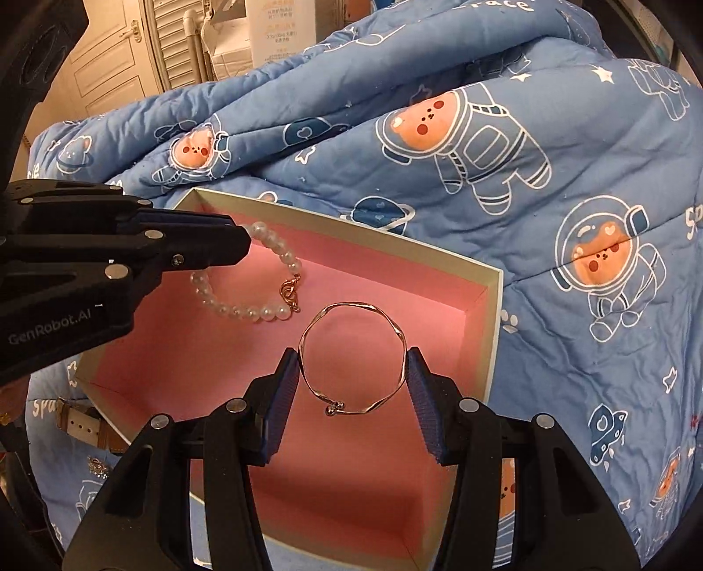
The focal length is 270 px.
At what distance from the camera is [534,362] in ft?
0.48

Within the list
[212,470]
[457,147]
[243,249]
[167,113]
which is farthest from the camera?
[167,113]

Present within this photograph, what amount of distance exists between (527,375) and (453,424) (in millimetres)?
111

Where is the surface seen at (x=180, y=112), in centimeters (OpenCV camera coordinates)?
(-16.3, -16.4, 18.2)

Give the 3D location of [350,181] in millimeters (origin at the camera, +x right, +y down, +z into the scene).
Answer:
(0, -76, 192)

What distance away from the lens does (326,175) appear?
19.8cm

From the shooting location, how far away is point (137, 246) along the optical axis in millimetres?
63

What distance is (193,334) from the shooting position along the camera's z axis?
0.15m

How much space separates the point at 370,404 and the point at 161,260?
122 millimetres

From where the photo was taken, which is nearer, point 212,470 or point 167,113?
point 212,470

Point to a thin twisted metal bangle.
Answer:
(352,358)

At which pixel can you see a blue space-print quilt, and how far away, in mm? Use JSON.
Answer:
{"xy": [571, 176], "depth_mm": 111}

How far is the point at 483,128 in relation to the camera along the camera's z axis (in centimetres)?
12.1

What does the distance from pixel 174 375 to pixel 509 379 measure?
0.695 ft

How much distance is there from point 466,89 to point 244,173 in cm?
19.8

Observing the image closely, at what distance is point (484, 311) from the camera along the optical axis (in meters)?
0.13

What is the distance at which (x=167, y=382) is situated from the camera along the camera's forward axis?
135mm

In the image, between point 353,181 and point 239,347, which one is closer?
point 239,347

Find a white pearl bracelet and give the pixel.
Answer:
(264, 281)

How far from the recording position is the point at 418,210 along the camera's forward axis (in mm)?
187
